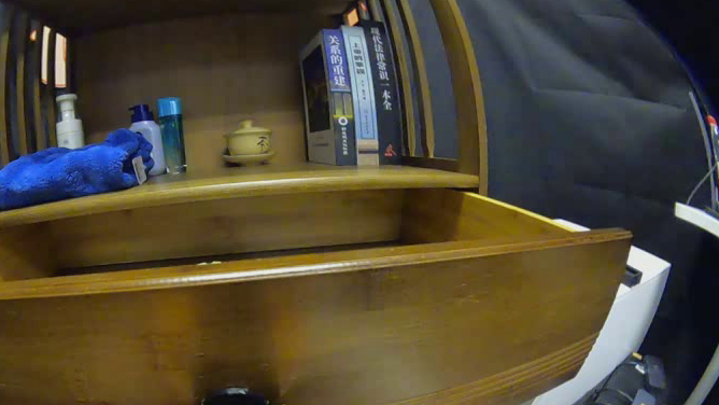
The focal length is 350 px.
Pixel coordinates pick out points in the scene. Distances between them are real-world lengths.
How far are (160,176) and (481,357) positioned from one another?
0.491m

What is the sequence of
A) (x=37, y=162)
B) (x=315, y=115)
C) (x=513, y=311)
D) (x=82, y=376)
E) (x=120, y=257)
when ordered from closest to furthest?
(x=82, y=376)
(x=513, y=311)
(x=37, y=162)
(x=120, y=257)
(x=315, y=115)

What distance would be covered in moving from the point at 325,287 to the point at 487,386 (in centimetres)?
13.5

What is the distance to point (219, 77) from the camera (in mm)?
605

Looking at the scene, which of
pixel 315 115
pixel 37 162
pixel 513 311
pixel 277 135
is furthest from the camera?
pixel 277 135

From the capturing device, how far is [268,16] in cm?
62.2

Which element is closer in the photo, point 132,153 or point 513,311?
point 513,311

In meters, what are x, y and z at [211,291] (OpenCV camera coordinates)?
(-0.054, 0.037, 0.118)

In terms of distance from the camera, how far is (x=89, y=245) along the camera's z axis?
1.171 ft

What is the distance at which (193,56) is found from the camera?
58.1 cm

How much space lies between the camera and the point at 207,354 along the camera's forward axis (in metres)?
0.119

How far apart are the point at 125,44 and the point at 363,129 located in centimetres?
49.8

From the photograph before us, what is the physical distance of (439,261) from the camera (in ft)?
0.499

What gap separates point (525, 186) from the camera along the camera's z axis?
1244 millimetres

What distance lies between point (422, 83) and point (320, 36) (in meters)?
0.179

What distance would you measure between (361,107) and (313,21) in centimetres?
32.5

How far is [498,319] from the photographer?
6.86 inches

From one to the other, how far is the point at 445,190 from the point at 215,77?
48.0 centimetres

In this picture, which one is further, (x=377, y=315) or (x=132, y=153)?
(x=132, y=153)

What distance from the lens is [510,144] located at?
4.047ft

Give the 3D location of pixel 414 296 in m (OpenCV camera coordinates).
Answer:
(0.026, 0.045, 0.150)

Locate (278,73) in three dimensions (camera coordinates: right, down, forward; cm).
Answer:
(-13.5, -29.6, 64.6)

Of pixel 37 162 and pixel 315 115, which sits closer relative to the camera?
pixel 37 162
